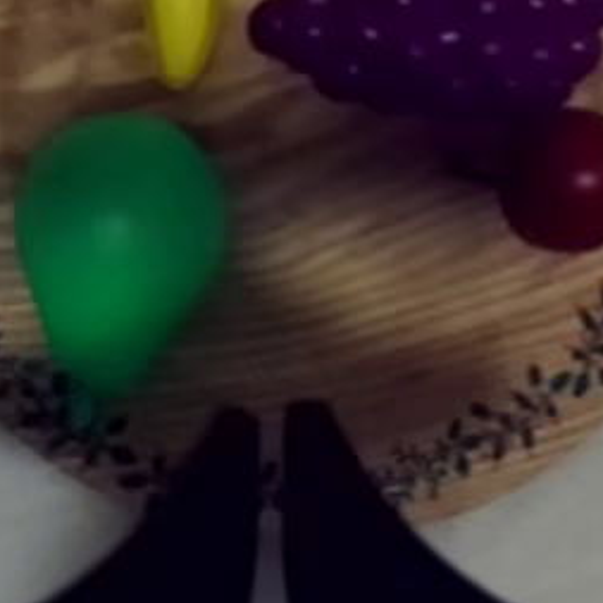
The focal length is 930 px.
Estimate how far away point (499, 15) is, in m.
0.27
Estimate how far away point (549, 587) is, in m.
0.30
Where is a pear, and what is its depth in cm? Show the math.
Position in the image: (117, 241)
Edge pixels: (85, 120), (162, 351)
Size in pixels = sqrt((162 - 85)^2 + (351 - 120)^2) = 243 px
Real size: about 6.8 cm
Distance from the camera = focal length * real size / size in pixels = 930 * 6.8 / 243 = 26.0 cm
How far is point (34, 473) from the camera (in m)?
0.29
